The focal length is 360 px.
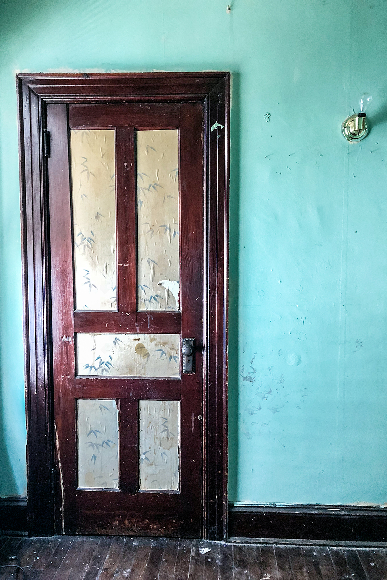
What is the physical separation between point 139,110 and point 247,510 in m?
2.08

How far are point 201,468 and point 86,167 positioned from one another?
1638 millimetres

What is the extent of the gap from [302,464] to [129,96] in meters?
2.03

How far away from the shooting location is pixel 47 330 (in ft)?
6.09

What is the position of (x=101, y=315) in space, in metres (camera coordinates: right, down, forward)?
(-0.47, 0.13, 1.85)

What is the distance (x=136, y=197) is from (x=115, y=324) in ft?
2.13

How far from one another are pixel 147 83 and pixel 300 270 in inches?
46.1

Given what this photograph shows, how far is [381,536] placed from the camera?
6.06 ft

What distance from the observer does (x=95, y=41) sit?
1.75 metres

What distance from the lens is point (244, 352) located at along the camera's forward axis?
1.85 m

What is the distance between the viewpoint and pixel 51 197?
1.83m

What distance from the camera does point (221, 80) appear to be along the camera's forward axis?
68.0 inches

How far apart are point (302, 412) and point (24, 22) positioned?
2367 millimetres

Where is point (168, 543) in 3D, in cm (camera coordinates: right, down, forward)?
(-13, 130, 185)

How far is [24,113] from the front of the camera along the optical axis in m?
1.78

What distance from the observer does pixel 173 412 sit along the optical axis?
1872 millimetres

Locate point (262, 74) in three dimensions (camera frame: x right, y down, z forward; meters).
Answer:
(0.33, -1.03, 1.74)

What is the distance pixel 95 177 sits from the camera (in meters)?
1.83
